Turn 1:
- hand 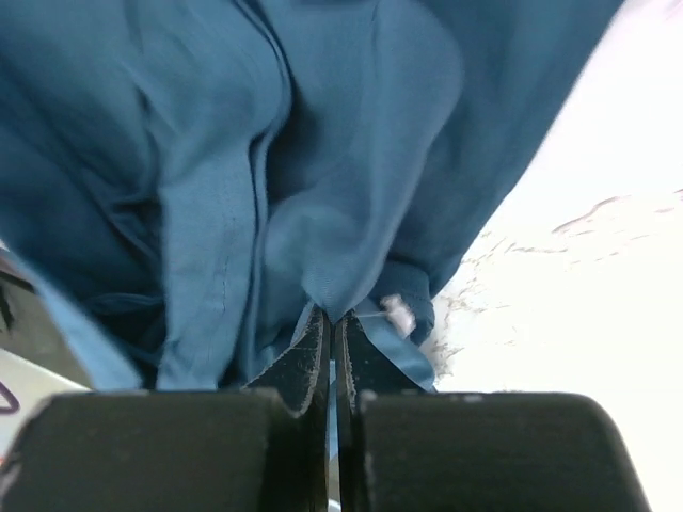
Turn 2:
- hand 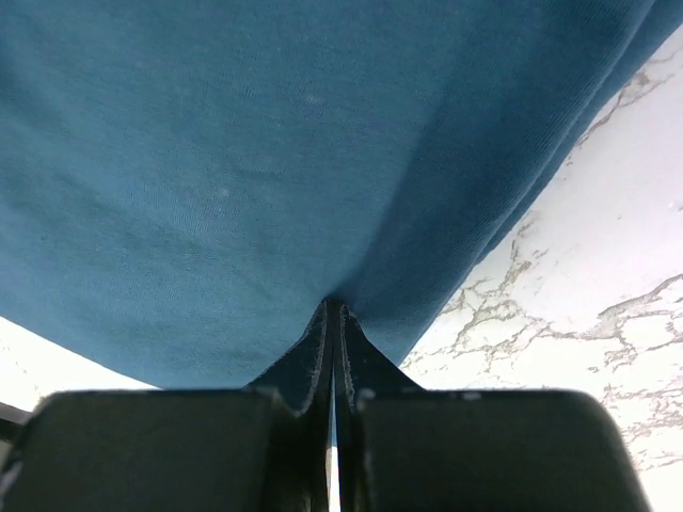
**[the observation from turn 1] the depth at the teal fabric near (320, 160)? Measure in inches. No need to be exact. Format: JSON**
{"estimate_in": 8}

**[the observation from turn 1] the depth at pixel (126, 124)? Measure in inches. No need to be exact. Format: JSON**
{"estimate_in": 9}

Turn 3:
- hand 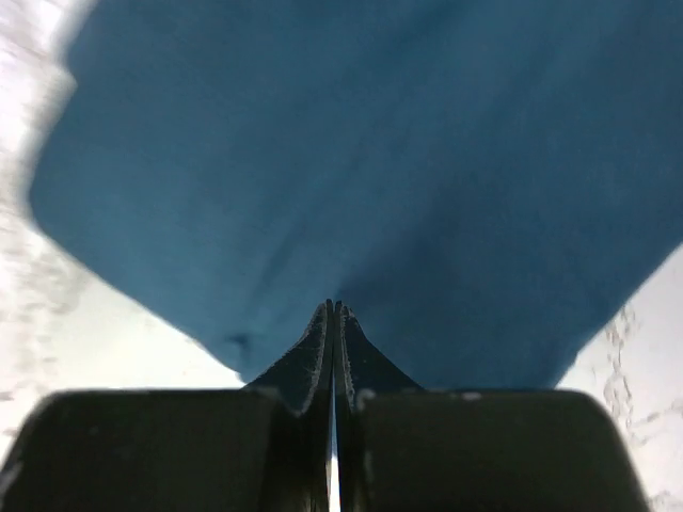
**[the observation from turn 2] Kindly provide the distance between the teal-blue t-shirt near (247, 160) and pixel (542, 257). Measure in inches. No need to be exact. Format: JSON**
{"estimate_in": 4}

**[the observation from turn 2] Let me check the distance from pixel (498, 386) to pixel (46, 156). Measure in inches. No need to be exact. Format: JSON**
{"estimate_in": 7}

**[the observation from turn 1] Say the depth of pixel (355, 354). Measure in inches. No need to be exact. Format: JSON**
{"estimate_in": 4}

